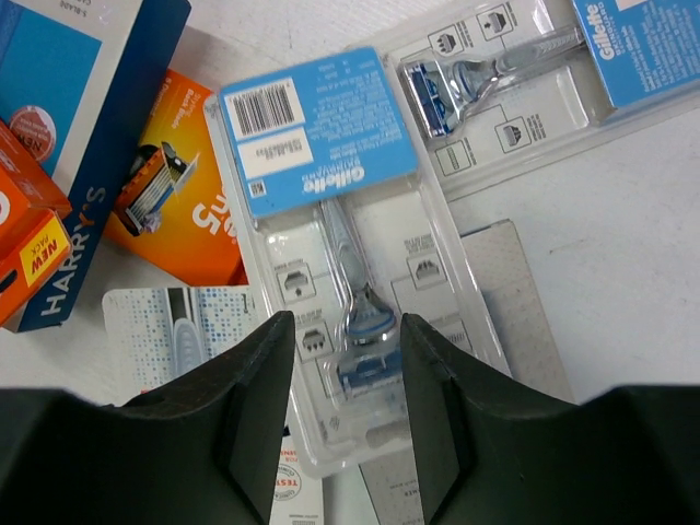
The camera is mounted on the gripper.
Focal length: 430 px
### Depth of the Gillette blister card at x=317, y=142 from the viewer (inches)? A rough figure will do.
8 inches or so.

### Would you say the Gillette blister card at x=317, y=142 is wider than 4 inches?
no

